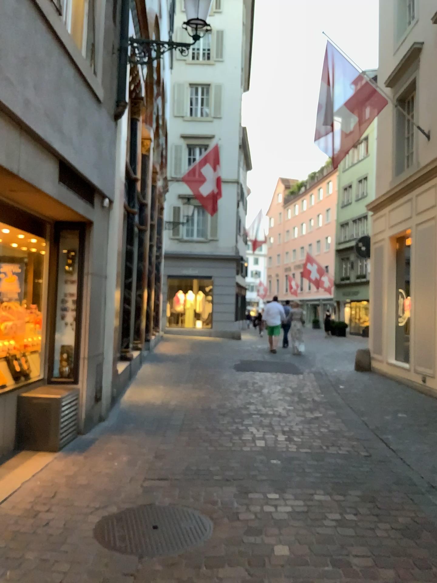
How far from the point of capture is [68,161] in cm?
417

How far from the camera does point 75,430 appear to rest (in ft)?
16.2

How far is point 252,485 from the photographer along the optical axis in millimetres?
3633

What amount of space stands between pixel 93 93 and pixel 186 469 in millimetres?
3659

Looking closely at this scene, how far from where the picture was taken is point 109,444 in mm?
4566

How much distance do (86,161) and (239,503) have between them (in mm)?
3286

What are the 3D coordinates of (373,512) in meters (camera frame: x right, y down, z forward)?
(1.02, 1.49, 3.21)

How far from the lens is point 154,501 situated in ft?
11.0

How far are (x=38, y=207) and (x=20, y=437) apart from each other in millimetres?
2066

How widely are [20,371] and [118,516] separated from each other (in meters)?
2.01

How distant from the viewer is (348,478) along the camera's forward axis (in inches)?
150

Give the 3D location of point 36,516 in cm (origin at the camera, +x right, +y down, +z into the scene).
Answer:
(-112, 143, 303)

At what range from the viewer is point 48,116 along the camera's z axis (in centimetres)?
366

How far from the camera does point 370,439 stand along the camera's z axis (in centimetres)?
490

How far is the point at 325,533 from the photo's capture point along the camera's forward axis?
9.53 feet

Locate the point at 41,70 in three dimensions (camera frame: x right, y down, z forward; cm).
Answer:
(-127, -154, 351)
